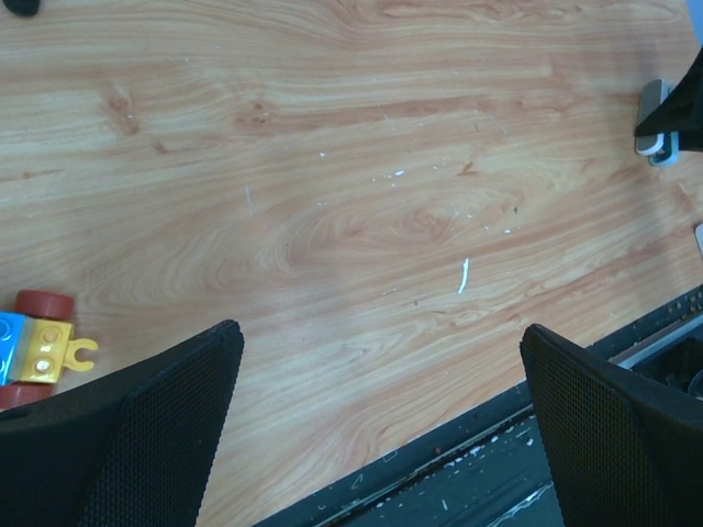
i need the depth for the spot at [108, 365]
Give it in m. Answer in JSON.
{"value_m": 0.293}
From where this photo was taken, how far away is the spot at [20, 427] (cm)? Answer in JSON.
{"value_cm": 6.3}
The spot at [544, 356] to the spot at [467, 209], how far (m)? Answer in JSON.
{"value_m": 0.321}
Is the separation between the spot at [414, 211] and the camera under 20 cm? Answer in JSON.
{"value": false}
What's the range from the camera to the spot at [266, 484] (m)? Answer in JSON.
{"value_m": 0.321}
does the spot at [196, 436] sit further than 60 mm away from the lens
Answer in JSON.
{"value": true}
